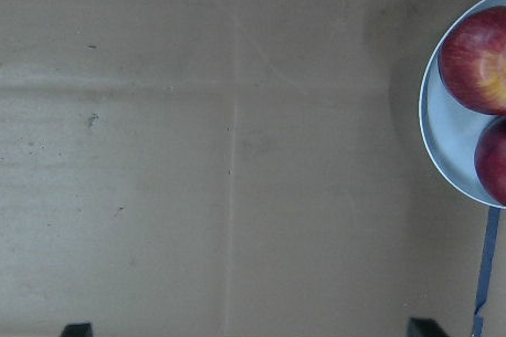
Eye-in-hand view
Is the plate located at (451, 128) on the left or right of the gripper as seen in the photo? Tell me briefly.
Right, no doubt.
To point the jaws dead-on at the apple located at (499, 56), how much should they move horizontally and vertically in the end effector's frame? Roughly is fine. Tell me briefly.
188 millimetres right and 101 millimetres up, roughly.
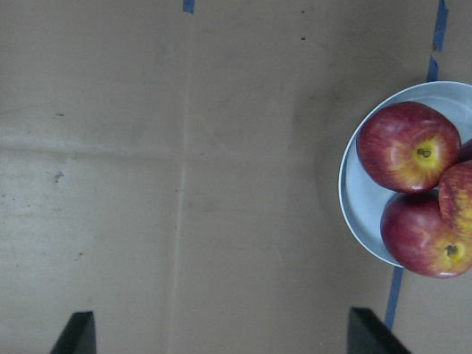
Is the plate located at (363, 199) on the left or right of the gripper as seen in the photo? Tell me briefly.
Right, no doubt.
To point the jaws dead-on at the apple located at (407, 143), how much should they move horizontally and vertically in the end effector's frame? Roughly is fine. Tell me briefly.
164 millimetres right and 62 millimetres up, roughly.
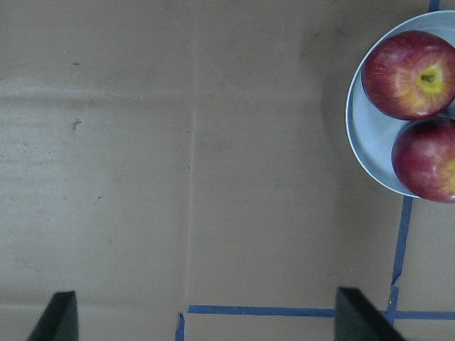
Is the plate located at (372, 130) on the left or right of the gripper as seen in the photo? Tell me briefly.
Right, no doubt.
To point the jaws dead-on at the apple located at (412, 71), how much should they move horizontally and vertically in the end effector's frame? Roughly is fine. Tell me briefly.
189 millimetres right and 101 millimetres up, roughly.
